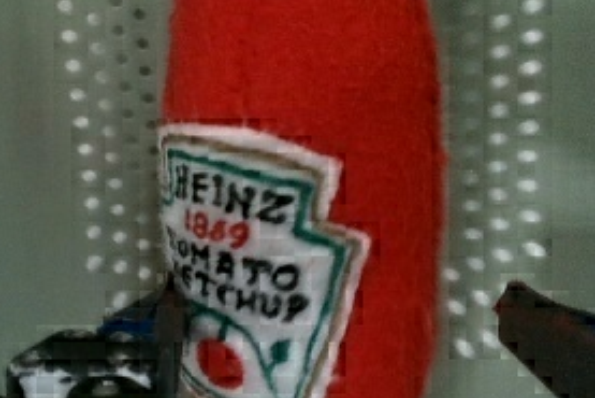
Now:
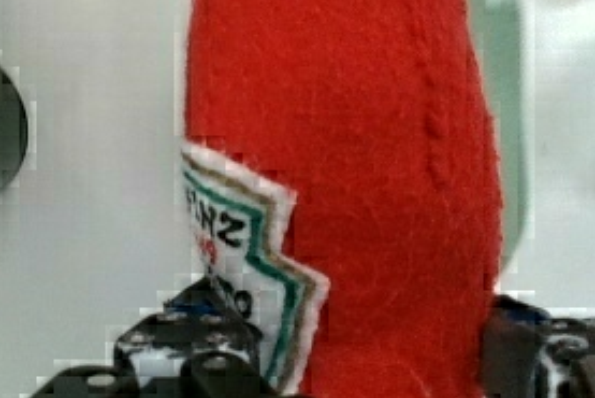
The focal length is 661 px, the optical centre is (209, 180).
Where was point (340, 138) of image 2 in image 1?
moved
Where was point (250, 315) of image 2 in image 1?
moved
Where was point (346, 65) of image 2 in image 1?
moved
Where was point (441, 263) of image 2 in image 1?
moved
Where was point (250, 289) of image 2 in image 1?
moved
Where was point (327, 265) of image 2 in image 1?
moved
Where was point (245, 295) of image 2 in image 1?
moved
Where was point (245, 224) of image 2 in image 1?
moved
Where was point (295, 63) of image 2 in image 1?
moved
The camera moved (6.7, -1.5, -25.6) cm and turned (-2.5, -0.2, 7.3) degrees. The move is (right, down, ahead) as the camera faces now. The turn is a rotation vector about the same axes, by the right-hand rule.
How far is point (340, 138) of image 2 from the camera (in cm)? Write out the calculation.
Match in image 1: it moved, so can't triangulate
Estimated depth: about 12.4 cm
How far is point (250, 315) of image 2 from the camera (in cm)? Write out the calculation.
Match in image 1: it moved, so can't triangulate
Estimated depth: about 13.3 cm
